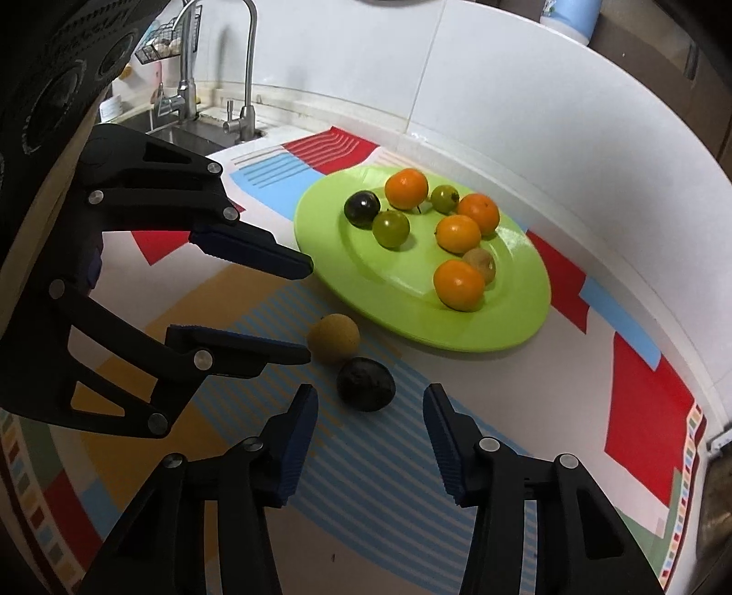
* **the black round fruit located at (364,383) grip opening (centimetres):** 2.8
